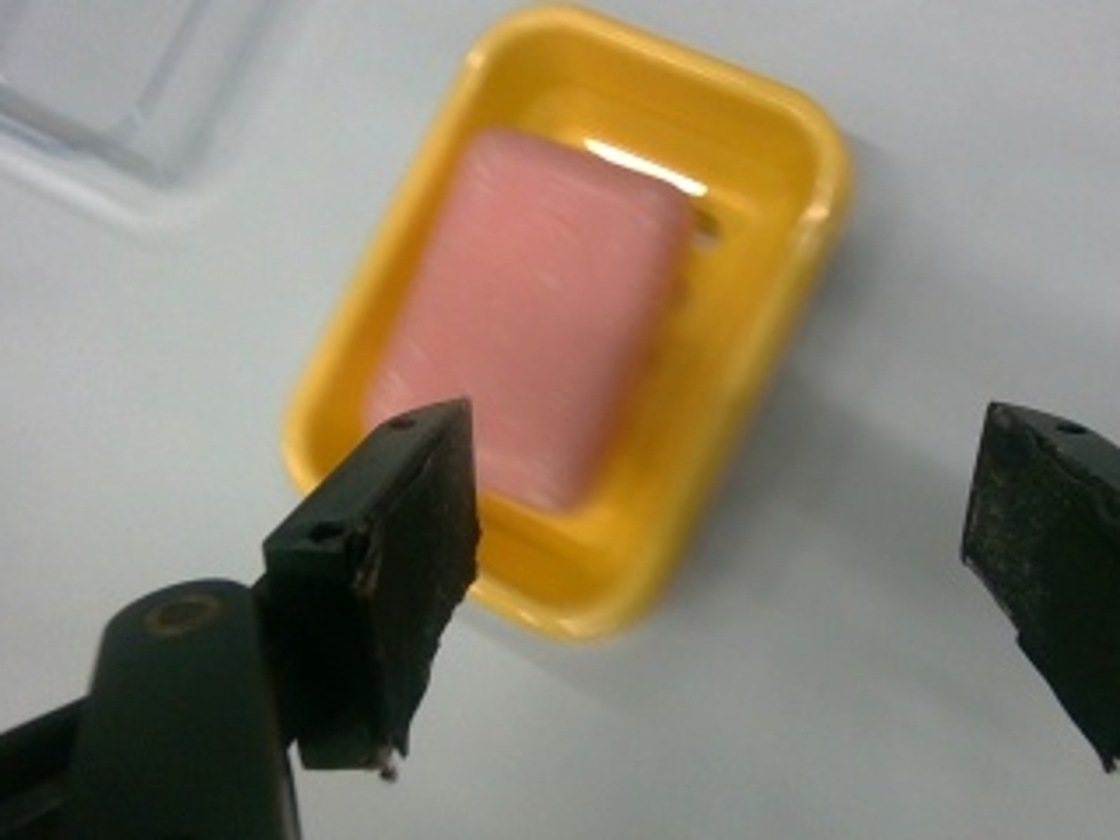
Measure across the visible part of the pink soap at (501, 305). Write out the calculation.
Real size ≈ 5.2 cm
Edge pixels: (419, 271), (635, 361)
Size in the image = sqrt((635 - 419)^2 + (361 - 271)^2) = 234 px
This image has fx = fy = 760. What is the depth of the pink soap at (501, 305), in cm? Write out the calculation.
Distance = focal length * real size / size in the image = 760 * 5.2 / 234 = 16.9 cm
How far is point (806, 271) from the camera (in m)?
0.160
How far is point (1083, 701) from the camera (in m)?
0.077
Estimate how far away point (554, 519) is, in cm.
18.3
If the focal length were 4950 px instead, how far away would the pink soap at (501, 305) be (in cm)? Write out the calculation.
Distance = focal length * real size / size in the image = 4950 * 5.2 / 234 = 110.0 cm
